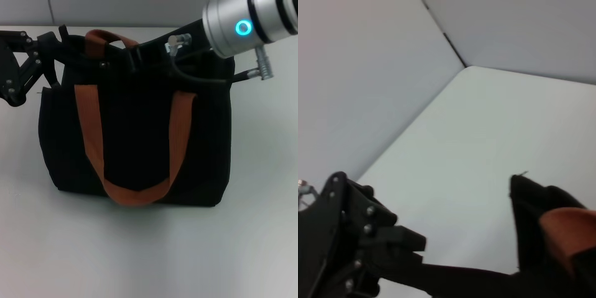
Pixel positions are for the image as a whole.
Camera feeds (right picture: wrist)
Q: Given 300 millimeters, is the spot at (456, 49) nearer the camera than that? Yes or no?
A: no
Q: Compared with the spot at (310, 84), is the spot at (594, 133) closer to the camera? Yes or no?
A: yes
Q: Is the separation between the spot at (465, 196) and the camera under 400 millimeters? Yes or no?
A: no
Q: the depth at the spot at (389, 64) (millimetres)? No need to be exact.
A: about 684 millimeters
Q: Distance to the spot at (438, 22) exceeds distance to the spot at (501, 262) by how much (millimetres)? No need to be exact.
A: about 284 millimeters
